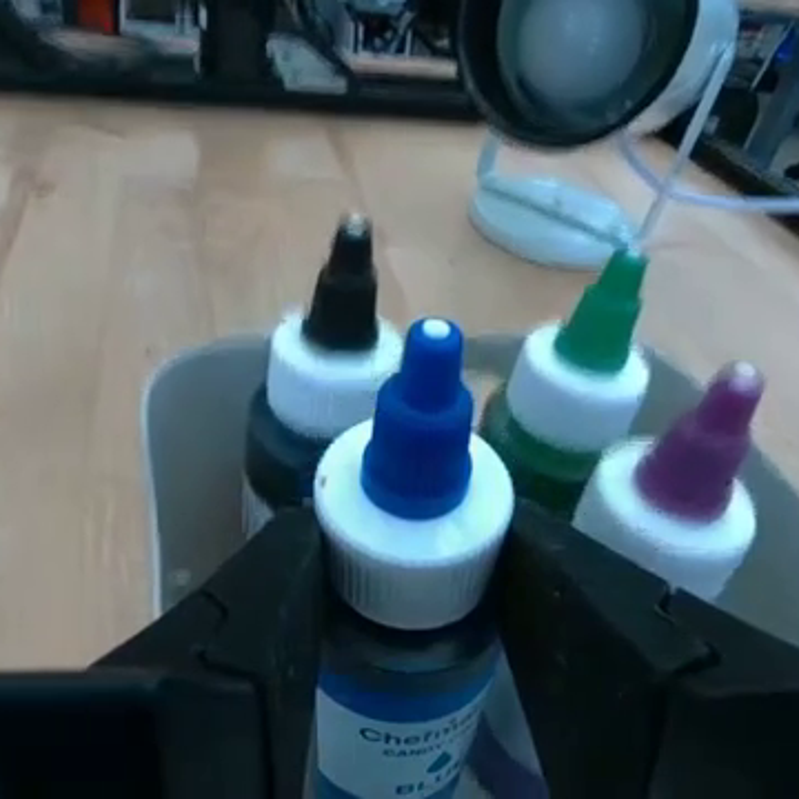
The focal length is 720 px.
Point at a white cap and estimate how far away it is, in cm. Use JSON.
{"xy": [573, 407], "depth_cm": 14.7}
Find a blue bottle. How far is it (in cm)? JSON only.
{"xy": [411, 476], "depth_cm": 8.9}
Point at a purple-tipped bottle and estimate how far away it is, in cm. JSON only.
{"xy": [669, 507], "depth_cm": 11.8}
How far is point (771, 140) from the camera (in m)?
2.71
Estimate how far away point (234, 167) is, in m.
0.46
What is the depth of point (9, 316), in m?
0.30
